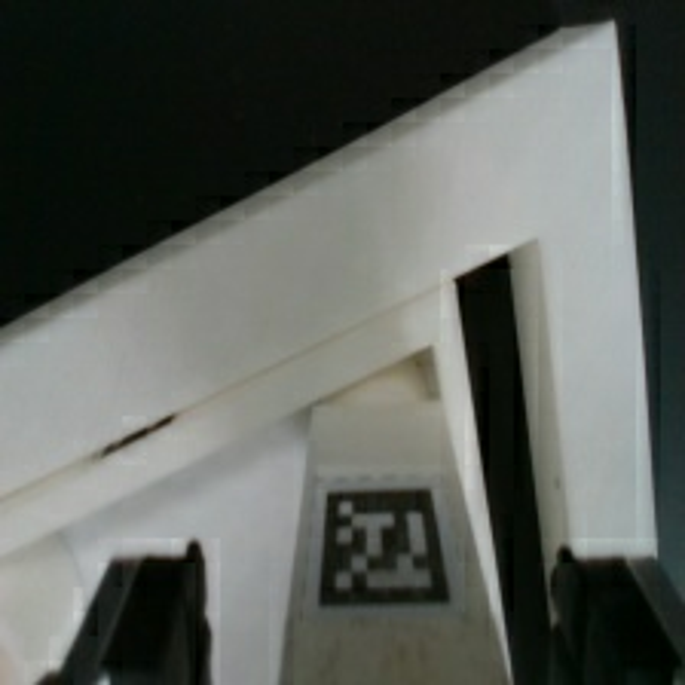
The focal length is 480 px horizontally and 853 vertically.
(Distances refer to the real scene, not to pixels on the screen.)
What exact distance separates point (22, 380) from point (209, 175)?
5.2 centimetres

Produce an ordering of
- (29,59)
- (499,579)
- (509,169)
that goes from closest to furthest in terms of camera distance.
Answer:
1. (509,169)
2. (29,59)
3. (499,579)

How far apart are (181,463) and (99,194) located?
1.99 inches

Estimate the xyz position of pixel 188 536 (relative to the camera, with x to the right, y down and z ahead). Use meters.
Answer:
(-0.049, 0.034, 0.148)

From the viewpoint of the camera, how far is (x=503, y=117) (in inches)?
3.89

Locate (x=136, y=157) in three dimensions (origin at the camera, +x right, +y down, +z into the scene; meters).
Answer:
(-0.056, -0.027, 0.129)

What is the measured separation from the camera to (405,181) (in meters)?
0.102

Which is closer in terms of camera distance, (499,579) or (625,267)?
(625,267)

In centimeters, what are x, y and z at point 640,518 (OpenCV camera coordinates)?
(6.8, 2.4, 11.3)

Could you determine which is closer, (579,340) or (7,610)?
(579,340)

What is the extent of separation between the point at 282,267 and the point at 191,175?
0.130 ft

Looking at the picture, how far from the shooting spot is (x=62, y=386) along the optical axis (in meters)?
0.113

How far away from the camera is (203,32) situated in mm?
124

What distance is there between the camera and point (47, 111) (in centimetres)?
12.8

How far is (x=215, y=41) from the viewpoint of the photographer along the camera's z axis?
124 millimetres

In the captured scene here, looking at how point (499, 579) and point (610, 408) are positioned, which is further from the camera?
point (499, 579)

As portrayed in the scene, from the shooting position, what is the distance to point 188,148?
129mm

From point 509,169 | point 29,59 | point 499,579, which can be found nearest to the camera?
point 509,169

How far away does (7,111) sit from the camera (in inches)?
5.05

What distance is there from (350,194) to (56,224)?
0.086 meters

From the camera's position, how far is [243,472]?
0.470ft

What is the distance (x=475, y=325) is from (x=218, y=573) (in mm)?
88

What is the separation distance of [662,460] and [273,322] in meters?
0.113
